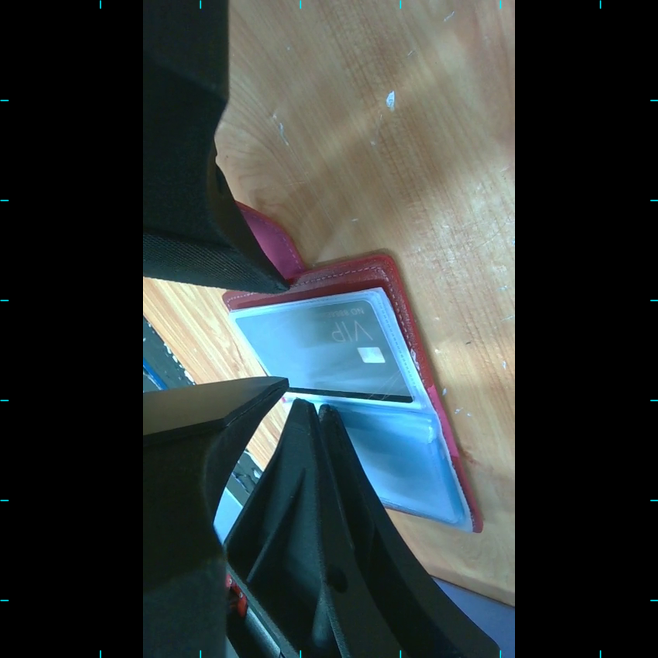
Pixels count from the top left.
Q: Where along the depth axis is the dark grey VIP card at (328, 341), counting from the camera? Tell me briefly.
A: About 6 in from the camera.
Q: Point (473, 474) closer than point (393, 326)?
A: No
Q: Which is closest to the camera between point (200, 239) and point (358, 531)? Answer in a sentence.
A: Point (200, 239) is closest.
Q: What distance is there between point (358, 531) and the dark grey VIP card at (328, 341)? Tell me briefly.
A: roughly 3 in
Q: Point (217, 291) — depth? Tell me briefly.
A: Around 7 in.
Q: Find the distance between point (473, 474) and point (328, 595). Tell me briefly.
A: Around 4 in, point to point.
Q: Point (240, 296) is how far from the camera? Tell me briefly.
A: About 7 in.
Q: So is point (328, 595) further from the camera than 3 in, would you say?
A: Yes
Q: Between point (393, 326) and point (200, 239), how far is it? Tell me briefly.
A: Just about 3 in.
